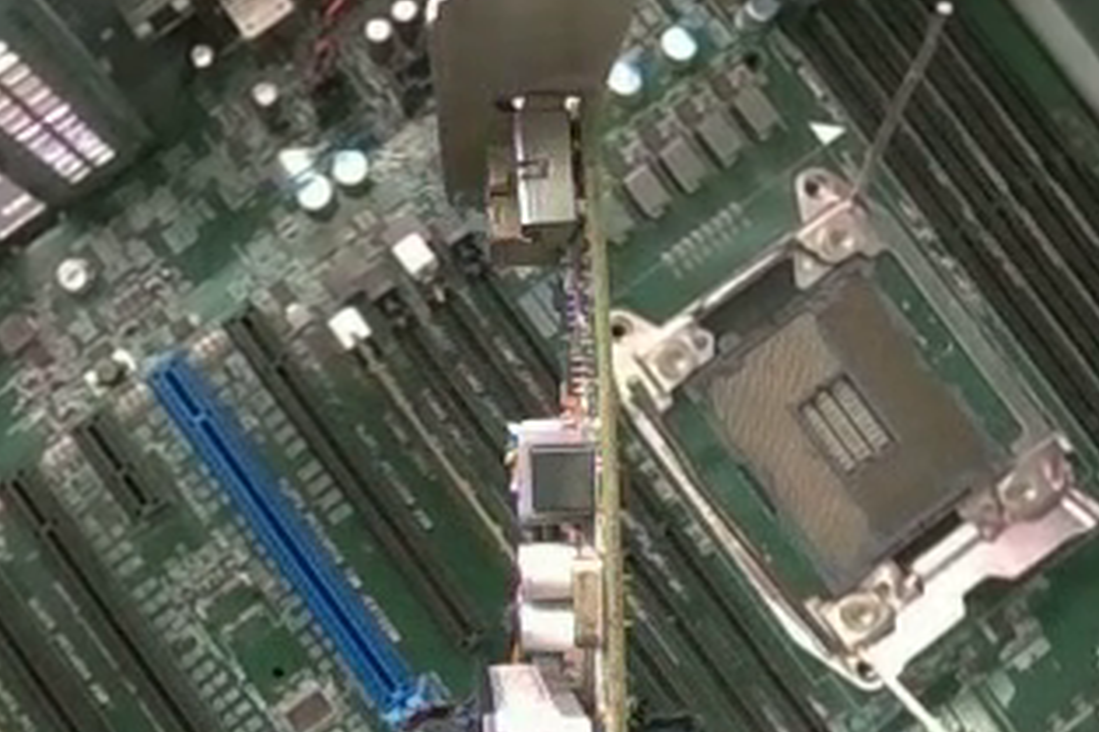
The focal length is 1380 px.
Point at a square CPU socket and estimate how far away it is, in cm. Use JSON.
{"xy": [831, 408], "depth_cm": 30.9}
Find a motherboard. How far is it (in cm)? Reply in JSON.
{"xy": [120, 565], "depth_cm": 30.5}
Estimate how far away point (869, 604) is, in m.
0.303
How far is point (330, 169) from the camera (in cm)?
31.2
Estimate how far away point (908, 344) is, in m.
0.311
